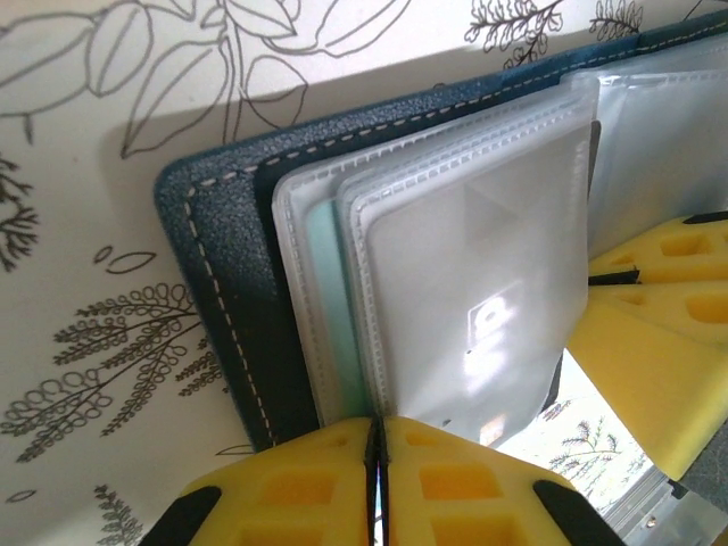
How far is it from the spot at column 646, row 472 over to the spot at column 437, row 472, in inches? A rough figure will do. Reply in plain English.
A string stretched from the spot at column 646, row 472 to the spot at column 437, row 472 would measure 11 inches.
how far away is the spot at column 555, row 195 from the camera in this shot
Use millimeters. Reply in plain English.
Seen from the camera, the spot at column 555, row 195 lies at a depth of 87 millimeters.
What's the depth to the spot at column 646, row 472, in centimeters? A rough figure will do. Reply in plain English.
The spot at column 646, row 472 is at a depth of 28 centimeters.
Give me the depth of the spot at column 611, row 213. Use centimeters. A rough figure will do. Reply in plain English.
The depth of the spot at column 611, row 213 is 11 centimeters.
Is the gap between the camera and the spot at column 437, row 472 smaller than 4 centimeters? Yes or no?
No.
